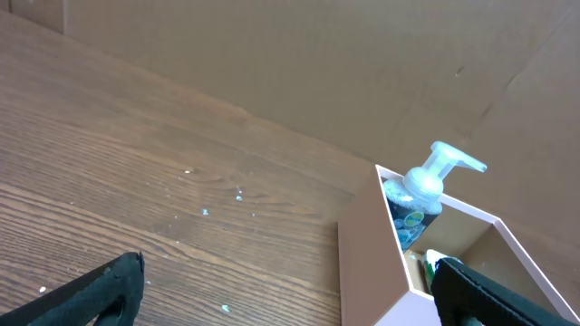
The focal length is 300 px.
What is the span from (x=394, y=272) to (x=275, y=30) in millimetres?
449

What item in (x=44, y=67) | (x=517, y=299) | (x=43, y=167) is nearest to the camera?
(x=517, y=299)

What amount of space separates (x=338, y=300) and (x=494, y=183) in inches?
21.78

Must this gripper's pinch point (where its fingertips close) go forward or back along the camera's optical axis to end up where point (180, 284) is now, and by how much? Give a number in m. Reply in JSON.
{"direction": "forward", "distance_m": 0.154}

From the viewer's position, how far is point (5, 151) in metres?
0.29

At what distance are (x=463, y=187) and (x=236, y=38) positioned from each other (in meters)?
0.59

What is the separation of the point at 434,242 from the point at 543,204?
466mm

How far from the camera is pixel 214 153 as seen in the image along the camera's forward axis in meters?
0.43

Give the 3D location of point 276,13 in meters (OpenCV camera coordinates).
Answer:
(-0.026, -0.262, 0.509)

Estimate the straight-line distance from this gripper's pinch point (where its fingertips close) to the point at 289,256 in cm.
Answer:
23.9

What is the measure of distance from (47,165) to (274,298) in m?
0.26

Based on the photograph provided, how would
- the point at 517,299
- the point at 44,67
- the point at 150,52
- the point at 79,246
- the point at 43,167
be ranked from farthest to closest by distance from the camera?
the point at 150,52
the point at 44,67
the point at 43,167
the point at 79,246
the point at 517,299

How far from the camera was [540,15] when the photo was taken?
48.7 centimetres

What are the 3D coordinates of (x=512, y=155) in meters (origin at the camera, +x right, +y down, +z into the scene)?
(0.471, -0.018, 0.621)

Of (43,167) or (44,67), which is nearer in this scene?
(43,167)

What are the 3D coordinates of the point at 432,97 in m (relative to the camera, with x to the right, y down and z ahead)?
(0.274, -0.129, 0.568)

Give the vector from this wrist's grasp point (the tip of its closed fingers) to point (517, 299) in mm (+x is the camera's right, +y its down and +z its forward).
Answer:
(52, -3, -29)

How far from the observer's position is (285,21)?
0.51m

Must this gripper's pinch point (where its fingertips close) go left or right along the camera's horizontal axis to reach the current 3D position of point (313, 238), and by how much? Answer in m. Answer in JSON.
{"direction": "right", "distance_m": 0.027}

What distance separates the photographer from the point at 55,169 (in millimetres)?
296

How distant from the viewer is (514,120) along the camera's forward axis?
1.911ft

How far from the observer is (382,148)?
0.63 metres

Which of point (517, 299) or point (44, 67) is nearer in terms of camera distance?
point (517, 299)

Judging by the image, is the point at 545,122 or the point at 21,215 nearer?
the point at 21,215

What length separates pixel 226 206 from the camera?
350mm

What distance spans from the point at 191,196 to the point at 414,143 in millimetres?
476

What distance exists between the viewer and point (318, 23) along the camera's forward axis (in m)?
0.51
